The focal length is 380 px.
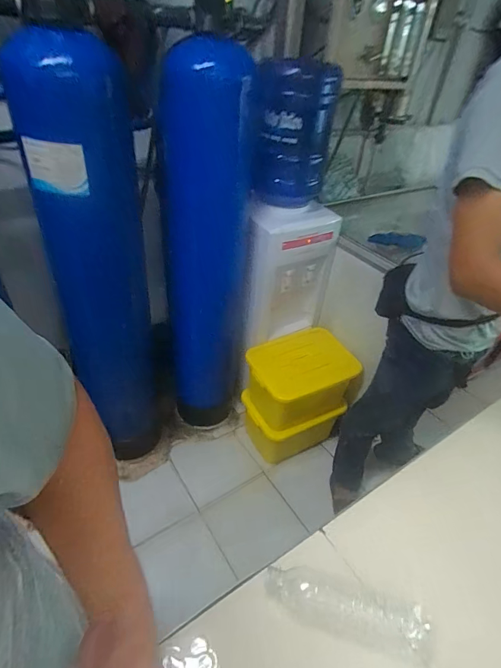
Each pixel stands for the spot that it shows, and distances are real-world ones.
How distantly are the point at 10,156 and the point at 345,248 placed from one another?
45.14 inches

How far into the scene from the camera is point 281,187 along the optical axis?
1298 mm

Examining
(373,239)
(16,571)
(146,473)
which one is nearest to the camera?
(16,571)

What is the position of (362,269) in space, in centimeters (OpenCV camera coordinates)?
(43.4, -25.0, 146.1)

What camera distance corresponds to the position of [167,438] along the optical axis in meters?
1.734

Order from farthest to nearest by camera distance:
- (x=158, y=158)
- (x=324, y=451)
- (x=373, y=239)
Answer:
(x=324, y=451)
(x=373, y=239)
(x=158, y=158)

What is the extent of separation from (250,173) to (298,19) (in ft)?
1.743

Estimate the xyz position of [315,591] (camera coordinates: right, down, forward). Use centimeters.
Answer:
(8.9, 35.1, 51.4)

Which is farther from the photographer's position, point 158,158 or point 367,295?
point 367,295

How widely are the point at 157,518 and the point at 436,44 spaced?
257.6 centimetres

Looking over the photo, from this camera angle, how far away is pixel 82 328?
1.571 m

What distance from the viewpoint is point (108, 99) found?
3.170 feet

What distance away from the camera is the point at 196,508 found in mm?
1550

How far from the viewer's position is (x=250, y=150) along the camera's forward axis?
3.983 feet

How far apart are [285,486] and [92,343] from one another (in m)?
1.100

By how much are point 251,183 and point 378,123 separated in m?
0.988

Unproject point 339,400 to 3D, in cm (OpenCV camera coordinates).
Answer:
(36.6, 27.3, 154.2)

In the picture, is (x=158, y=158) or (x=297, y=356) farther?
(x=297, y=356)

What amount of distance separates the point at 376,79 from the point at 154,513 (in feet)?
6.182

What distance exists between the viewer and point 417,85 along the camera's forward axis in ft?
6.503

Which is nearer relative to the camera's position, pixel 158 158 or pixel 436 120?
pixel 158 158

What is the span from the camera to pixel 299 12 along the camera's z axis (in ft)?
3.955

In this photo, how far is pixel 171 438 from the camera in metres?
1.740
